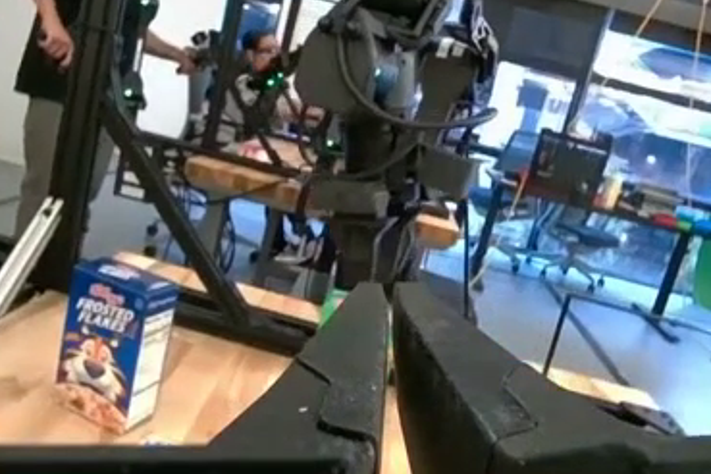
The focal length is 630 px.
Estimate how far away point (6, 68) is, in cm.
381.7
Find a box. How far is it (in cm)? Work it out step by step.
Location: (120, 309)
Edges: (101, 424), (128, 264)
Span in the image = √((128 − 101)² + (424 − 264)²) = 162 px
Real span ≈ 13.0 cm
Depth = focal length × real span ÷ span in the image = 630 × 13.0 ÷ 162 = 50.6 cm
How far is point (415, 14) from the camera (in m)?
0.490
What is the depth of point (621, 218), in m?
3.889
